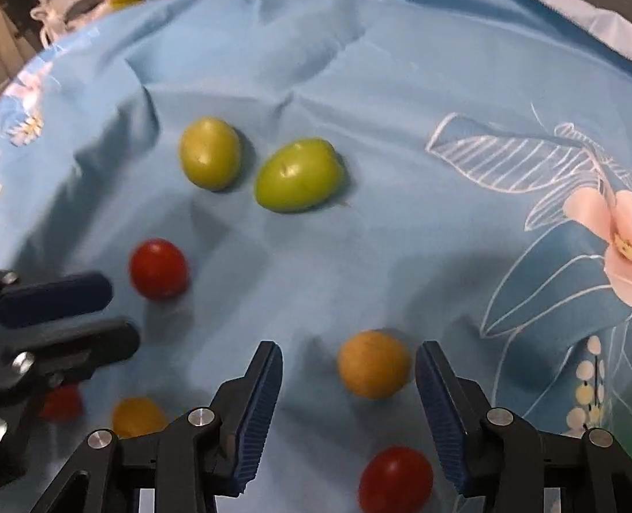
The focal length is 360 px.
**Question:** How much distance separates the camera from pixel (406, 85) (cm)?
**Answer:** 21.1 centimeters.

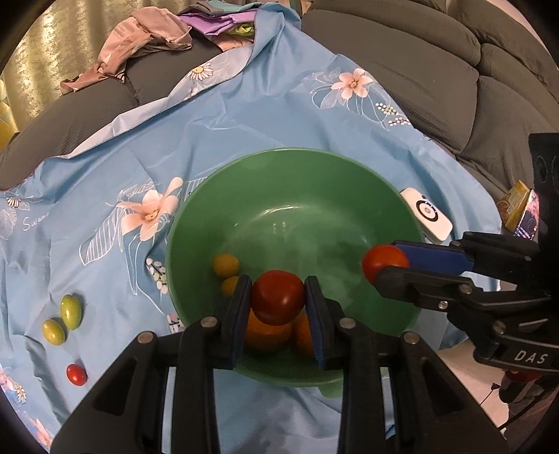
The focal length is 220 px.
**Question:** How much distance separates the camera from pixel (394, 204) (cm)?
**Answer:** 18.0 centimeters.

